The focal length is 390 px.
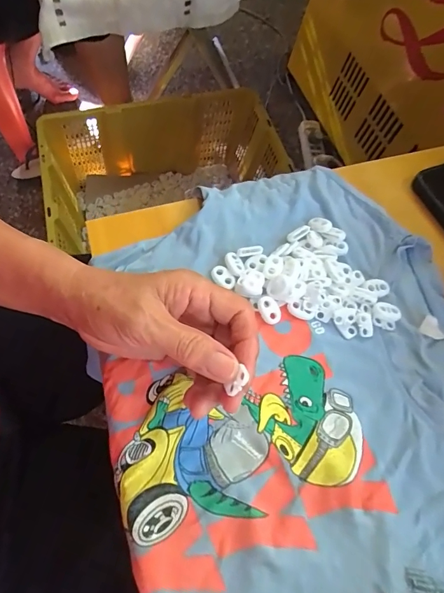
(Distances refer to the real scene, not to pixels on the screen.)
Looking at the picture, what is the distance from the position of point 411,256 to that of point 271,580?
0.863ft

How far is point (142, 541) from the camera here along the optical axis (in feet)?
0.87

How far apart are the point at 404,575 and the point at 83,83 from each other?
1.26 m

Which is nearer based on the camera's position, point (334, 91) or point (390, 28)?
point (390, 28)

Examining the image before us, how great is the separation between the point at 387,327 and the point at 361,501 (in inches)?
4.90

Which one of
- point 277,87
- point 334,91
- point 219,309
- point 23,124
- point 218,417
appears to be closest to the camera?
point 219,309

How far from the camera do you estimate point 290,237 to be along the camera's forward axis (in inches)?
13.49

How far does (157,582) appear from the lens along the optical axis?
0.26m

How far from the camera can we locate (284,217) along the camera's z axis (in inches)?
13.91

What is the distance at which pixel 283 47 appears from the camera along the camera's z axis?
115.1 centimetres

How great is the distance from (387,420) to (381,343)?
0.06 meters

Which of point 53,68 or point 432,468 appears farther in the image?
point 53,68

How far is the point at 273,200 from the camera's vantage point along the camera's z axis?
1.169ft

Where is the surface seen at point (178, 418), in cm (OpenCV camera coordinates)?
(-3.3, 8.3, 29.0)

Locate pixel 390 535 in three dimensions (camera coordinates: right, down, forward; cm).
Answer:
(10.5, 14.8, 28.8)

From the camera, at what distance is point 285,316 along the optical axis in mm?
327

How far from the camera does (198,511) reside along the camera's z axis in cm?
27.5

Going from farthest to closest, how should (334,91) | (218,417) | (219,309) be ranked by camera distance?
(334,91), (218,417), (219,309)

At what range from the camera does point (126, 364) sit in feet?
0.96

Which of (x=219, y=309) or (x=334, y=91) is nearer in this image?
(x=219, y=309)

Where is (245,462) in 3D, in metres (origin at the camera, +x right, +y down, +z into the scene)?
(0.014, 0.109, 0.288)

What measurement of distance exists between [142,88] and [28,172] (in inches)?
17.12

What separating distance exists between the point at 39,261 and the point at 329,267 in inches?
9.07
